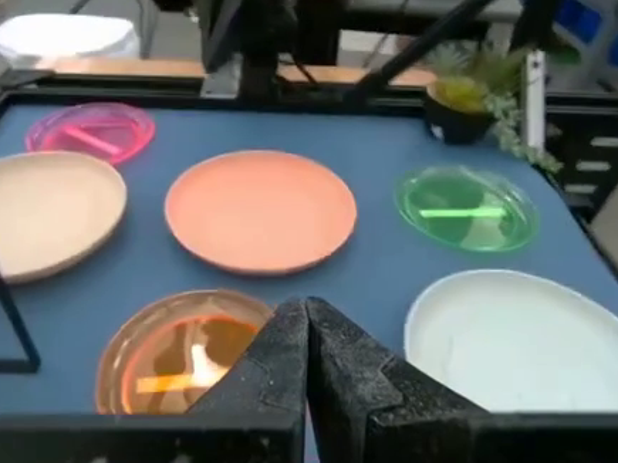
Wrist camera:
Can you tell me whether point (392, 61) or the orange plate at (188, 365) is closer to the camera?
It looks like the orange plate at (188, 365) is nearer.
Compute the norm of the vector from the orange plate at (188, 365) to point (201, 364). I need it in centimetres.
About 1.0 centimetres.
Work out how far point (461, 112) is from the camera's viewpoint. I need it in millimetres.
Roughly 616 millimetres from the viewpoint.
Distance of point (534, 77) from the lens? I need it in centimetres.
Roughly 64.3 centimetres from the viewpoint.
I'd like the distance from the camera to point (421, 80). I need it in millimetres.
Depth: 774 millimetres.
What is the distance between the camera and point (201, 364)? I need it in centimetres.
It's roughly 35.3 centimetres from the lens.
